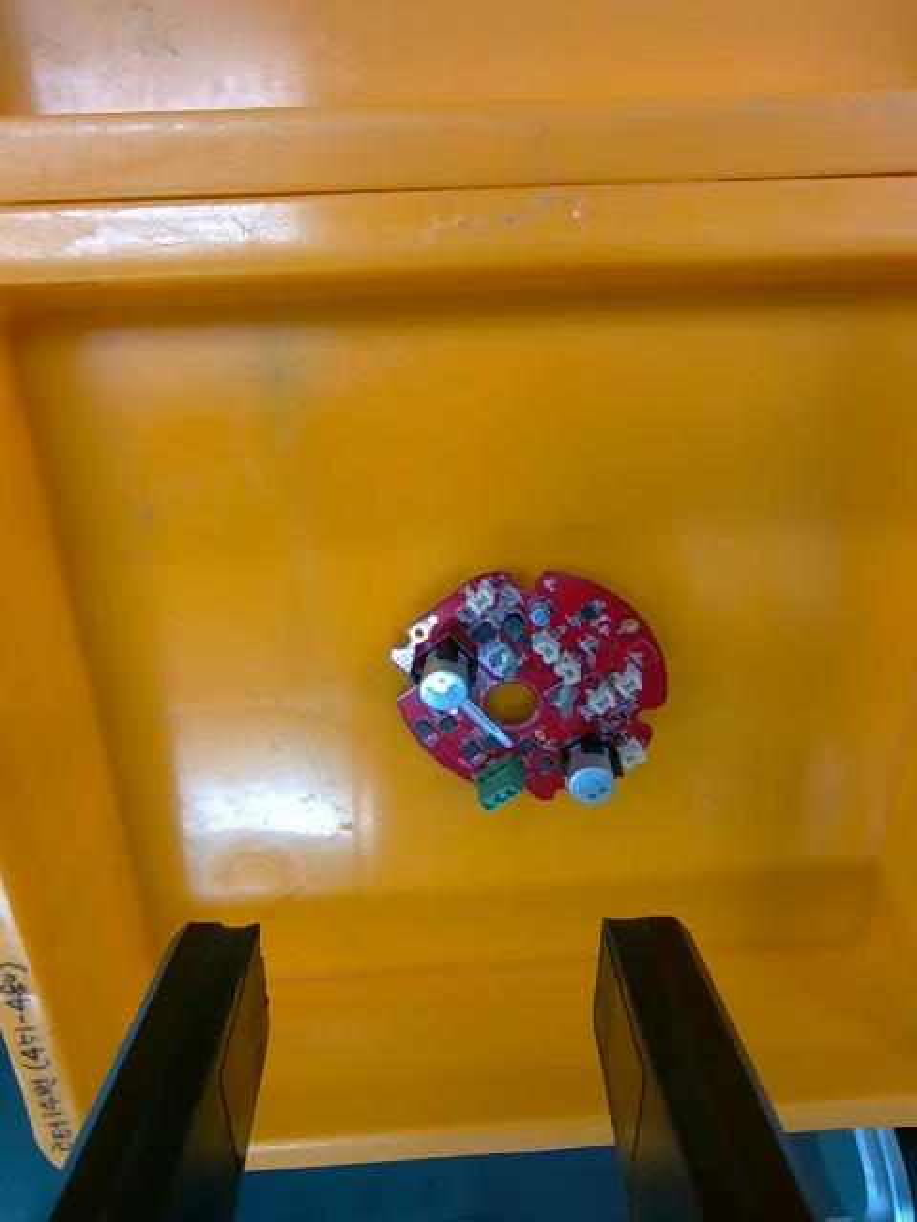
Operator: To pick up the board, how wide is it across?
Robot: roughly 8.7 cm
Operator: what is distance of the board to the camera
Robot: roughly 25.7 cm
